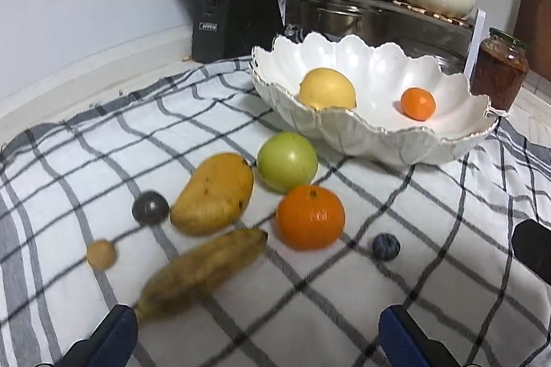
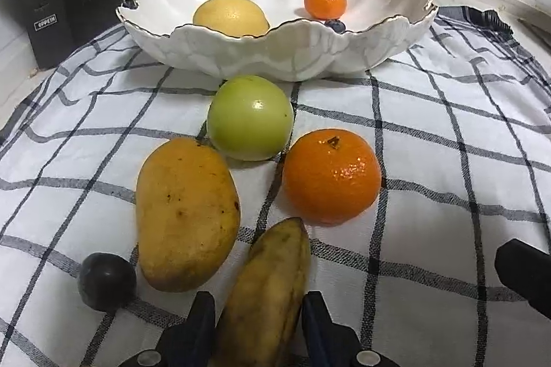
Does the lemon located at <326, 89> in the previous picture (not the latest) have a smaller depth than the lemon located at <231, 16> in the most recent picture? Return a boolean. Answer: false
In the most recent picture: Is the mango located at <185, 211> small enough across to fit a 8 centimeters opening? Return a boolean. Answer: true
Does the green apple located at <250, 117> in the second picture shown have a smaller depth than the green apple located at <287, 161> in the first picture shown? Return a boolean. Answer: true
